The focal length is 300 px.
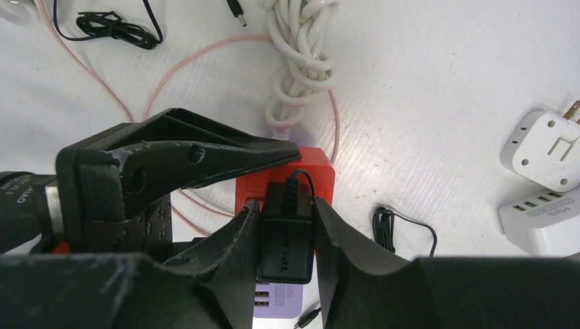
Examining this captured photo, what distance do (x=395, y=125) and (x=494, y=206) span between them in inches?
4.94

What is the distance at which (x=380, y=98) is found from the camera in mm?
253

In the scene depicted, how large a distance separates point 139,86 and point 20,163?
135mm

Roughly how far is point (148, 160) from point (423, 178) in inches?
9.51

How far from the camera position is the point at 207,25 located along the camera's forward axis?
24.0 cm

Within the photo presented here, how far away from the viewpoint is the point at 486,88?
25.0 centimetres

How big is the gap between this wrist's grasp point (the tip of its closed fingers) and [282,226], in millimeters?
28

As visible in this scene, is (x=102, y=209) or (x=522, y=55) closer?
(x=102, y=209)

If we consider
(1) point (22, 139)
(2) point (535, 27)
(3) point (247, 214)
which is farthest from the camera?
(1) point (22, 139)

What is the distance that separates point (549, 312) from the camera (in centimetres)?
3.0

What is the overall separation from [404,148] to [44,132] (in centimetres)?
32.0

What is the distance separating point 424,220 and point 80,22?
13.32 inches

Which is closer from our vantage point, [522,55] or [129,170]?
[129,170]

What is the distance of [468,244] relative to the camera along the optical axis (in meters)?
0.28

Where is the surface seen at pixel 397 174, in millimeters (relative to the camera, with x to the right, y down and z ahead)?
(99, 9, 268)

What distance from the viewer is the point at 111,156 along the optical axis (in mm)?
89

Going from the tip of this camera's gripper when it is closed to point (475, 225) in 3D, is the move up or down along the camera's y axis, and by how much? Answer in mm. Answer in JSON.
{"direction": "down", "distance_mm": 41}

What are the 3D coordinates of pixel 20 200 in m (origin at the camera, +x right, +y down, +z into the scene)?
(-0.098, 0.013, 0.107)

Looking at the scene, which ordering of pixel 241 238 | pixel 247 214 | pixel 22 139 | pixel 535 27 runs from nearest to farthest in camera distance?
pixel 241 238 < pixel 247 214 < pixel 535 27 < pixel 22 139

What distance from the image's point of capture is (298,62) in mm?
222

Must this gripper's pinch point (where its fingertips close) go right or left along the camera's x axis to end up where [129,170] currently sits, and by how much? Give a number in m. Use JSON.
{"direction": "left", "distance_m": 0.048}

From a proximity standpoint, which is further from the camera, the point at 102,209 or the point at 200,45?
the point at 200,45

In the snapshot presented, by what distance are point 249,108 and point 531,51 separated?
23.9 centimetres

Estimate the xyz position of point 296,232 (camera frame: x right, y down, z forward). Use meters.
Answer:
(0.003, 0.028, 0.123)

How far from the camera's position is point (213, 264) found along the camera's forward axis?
6.5 centimetres

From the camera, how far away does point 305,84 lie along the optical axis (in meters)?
0.24

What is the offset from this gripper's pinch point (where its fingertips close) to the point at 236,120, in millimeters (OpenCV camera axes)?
(-44, -56, 108)
